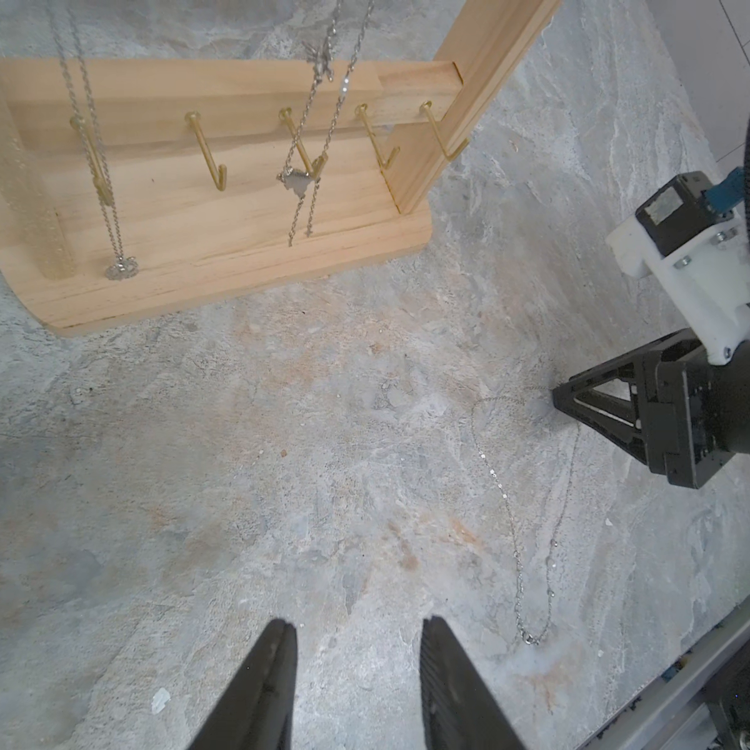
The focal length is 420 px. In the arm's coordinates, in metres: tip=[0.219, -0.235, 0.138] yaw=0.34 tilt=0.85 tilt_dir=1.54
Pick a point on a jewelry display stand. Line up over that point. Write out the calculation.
Jewelry display stand: at (186, 115)
Where the gripper would land: (260, 578)
Gap right in the picture ~ -0.054 m
Gap up in the picture ~ 0.161 m
Picture right, in the arm's axes = (cos(yaw), sin(yaw)) = (cos(0.34), sin(0.34)) = (0.943, 0.333)
Picture up, in the arm's axes = (-sin(yaw), cos(yaw)) = (-0.333, 0.943)
Move = gap right * picture right + gap up * picture up = -0.054 * (0.943, 0.333) + 0.161 * (-0.333, 0.943) = (-0.105, 0.134) m
Target = tip + move = (0.219, -0.235) + (-0.105, 0.134) = (0.114, -0.101) m
Distance to move = sqrt((-0.105)**2 + 0.134**2) = 0.170 m
Lined up already (within 0.02 m)? 0.170 >= 0.02, so no
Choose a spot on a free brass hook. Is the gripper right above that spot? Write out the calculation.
Free brass hook: at (361, 110)
Where the gripper would land: (260, 578)
Gap right in the picture ~ 0.017 m
Gap up in the picture ~ 0.194 m
Picture right, in the arm's axes = (cos(yaw), sin(yaw)) = (cos(0.34), sin(0.34)) = (0.943, 0.333)
Picture up, in the arm's axes = (-sin(yaw), cos(yaw)) = (-0.333, 0.943)
Move = gap right * picture right + gap up * picture up = 0.017 * (0.943, 0.333) + 0.194 * (-0.333, 0.943) = (-0.049, 0.189) m
Target = tip + move = (0.219, -0.235) + (-0.049, 0.189) = (0.170, -0.046) m
Distance to move = sqrt((-0.049)**2 + 0.189**2) = 0.195 m
Lined up (within 0.02 m)? 0.195 >= 0.02, so no
